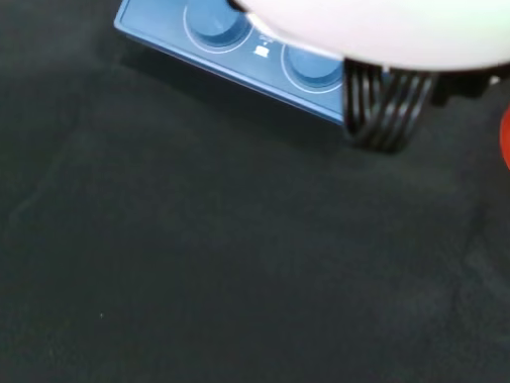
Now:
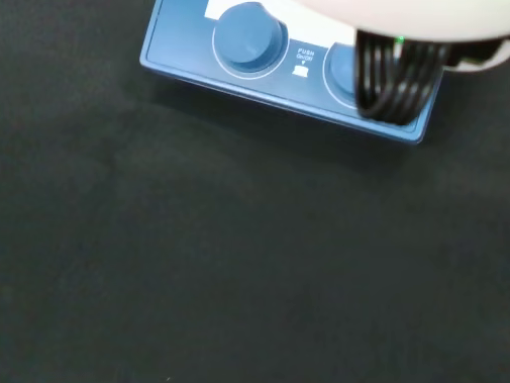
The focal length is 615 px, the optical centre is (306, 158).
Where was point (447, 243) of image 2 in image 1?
[373, 221]
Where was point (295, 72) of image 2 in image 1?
[256, 51]
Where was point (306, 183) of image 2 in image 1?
[254, 154]
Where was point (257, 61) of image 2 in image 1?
[222, 36]
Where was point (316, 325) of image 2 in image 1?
[245, 281]
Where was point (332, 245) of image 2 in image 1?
[270, 212]
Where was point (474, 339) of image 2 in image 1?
[384, 307]
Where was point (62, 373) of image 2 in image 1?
[5, 298]
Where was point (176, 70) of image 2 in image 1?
[146, 36]
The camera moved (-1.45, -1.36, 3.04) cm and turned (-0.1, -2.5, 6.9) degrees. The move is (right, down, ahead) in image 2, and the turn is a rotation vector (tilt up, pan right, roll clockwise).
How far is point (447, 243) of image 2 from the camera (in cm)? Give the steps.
In image 1: (373, 221)
Lens distortion: small
With the camera's turn undone = (373, 221) rotated by (0.1, 2.5, -6.9) degrees = (407, 210)
Parallax in x = 407 - 447 = -40 px
Pixels from centre = 407 - 306 = 101 px
Depth = (focal length * move right - pixels from centre * move ahead) / parallax = (615 * (-1.45) - 101 * 3.04) / (-40) = (-891.75 - 307.04) / (-40) = -1198.79 / (-40) = 30.0 cm
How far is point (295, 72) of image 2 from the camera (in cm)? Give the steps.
In image 1: (256, 51)
Lens distortion: small
With the camera's turn undone = (256, 51) rotated by (0.1, 2.5, -6.9) degrees = (270, 55)
Parallax in x = 270 - 295 = -25 px
Pixels from centre = 270 - 306 = -36 px
Depth = (focal length * move right - pixels from centre * move ahead) / parallax = (615 * (-1.45) - (-36) * 3.04) / (-25) = (-891.75 - (-109.44)) / (-25) = -782.31 / (-25) = 31.3 cm
